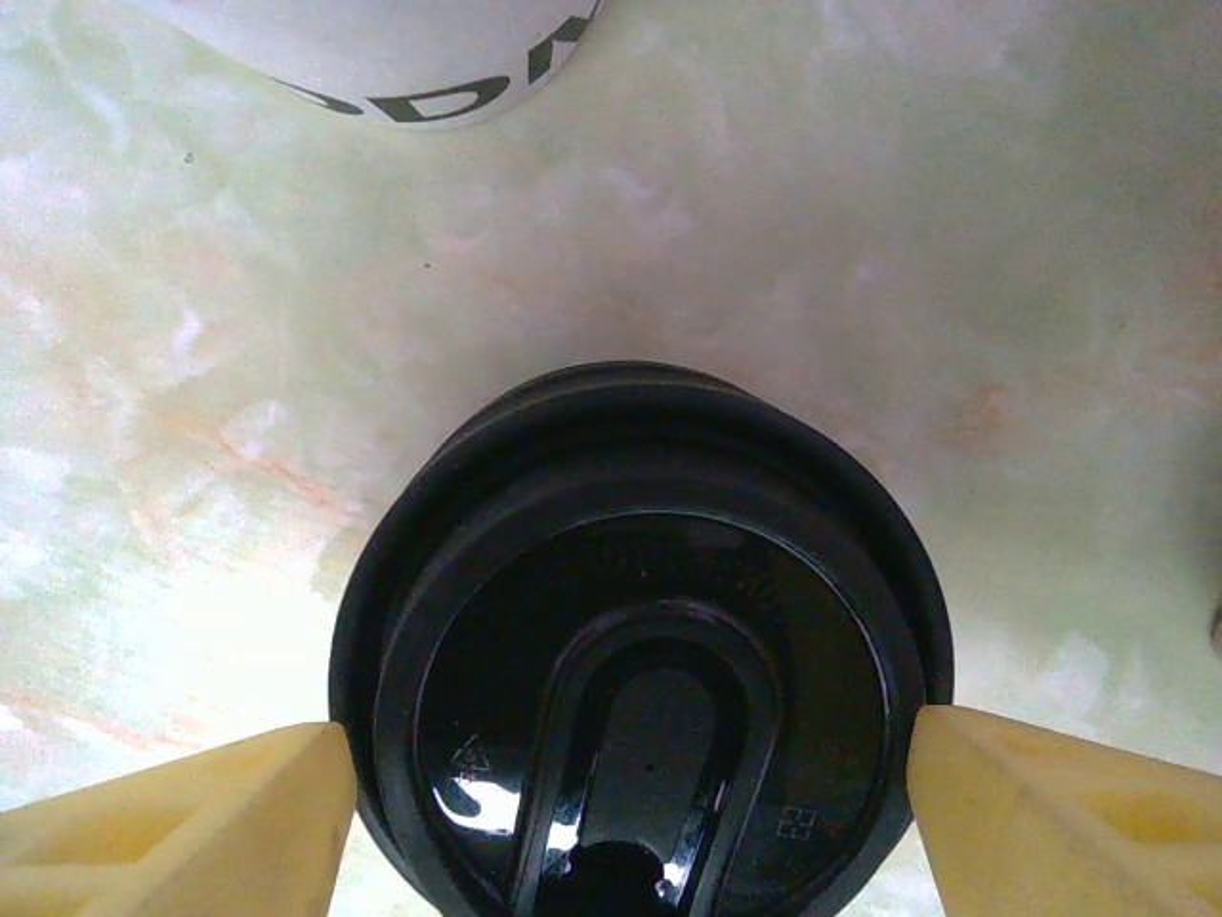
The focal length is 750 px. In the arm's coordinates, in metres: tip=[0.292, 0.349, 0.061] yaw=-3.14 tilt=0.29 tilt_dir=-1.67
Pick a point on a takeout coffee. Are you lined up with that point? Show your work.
Takeout coffee: pixel (640, 574)
Going straight down, the gripper lands at: (630, 751)
Gap right in the picture: about 0.002 m
Gap up in the picture: about 0.023 m
Picture right, in the arm's axes = (cos(yaw), sin(yaw)) = (cos(-3.14), sin(-3.14)) = (-1.000, -0.002)
Picture up, in the arm's axes = (-sin(yaw), cos(yaw)) = (0.002, -1.000)
Move = gap right * picture right + gap up * picture up = 0.002 * (-1.000, -0.002) + 0.023 * (0.002, -1.000) = (-0.002, -0.023) m
New position = tip + move = (0.292, 0.349) + (-0.002, -0.023) = (0.290, 0.326) m
Length of the move = sqrt((-0.002)^2 + (-0.023)^2) = 0.023 m
Lined up (within 0.02 m)? 0.023 >= 0.02, so no
